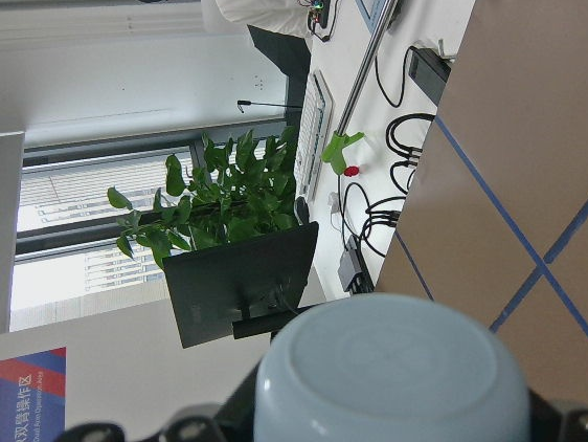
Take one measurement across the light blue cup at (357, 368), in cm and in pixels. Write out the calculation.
Physical size ≈ 6.0 cm
Opposite edges: (259, 368), (518, 368)
Apparent size = 518 − 259 = 259 px
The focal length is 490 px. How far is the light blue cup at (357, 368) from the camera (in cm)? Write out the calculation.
Distance from the camera = focal length × physical size ÷ apparent size = 490 × 6.0 ÷ 259 = 11.4 cm
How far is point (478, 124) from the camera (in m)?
0.549
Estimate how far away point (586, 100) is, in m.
0.408
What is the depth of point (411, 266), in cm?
77.5
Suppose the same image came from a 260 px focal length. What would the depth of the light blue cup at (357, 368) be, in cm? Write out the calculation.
Distance from the camera = focal length × physical size ÷ apparent size = 260 × 6.0 ÷ 259 = 6.0 cm
